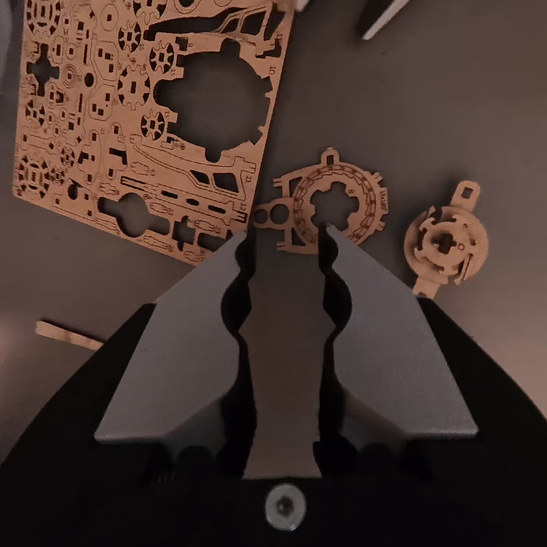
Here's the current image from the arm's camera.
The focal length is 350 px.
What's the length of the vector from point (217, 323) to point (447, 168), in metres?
Best guess: 0.122 m.
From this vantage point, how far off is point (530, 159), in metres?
Depth: 0.136 m.
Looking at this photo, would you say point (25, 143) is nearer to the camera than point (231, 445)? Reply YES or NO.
NO
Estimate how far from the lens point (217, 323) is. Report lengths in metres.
Somewhere near 0.089 m.
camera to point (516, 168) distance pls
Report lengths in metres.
Looks like 0.138 m.
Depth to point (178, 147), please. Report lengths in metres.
About 0.184 m from the camera.
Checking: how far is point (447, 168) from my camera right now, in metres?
It's roughly 0.148 m from the lens.
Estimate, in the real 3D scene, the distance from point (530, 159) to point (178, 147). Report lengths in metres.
I get 0.162 m.
